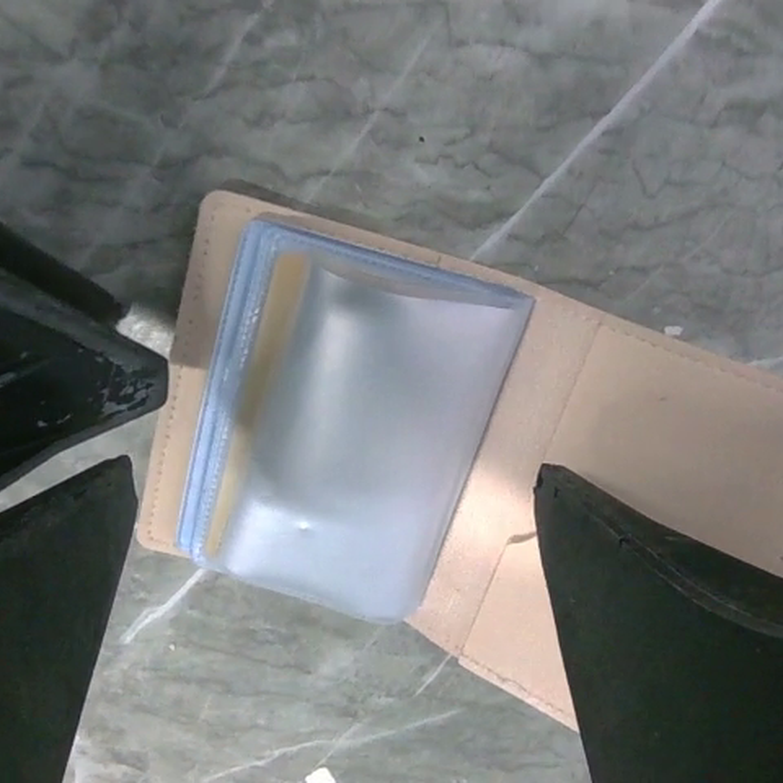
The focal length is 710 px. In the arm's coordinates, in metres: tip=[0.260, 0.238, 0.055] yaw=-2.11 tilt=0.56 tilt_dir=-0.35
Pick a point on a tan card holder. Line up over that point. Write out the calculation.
Tan card holder: at (622, 431)
Where the gripper would land: (345, 438)
Error right in the image ~ 0.067 m
Error up in the image ~ -0.002 m
Image right, in the arm's axes = (cos(yaw), sin(yaw)) = (cos(-2.11), sin(-2.11)) = (-0.513, -0.858)
Image up, in the arm's axes = (-sin(yaw), cos(yaw)) = (0.858, -0.513)
Move = error right * image right + error up * image up = 0.067 * (-0.513, -0.858) + (-0.002) * (0.858, -0.513) = (-0.036, -0.056) m
New position = tip + move = (0.260, 0.238) + (-0.036, -0.056) = (0.224, 0.182) m
Length of the move = sqrt((-0.036)**2 + (-0.056)**2) = 0.067 m
Lined up before moving (within 0.02 m)? 0.067 >= 0.02, so no
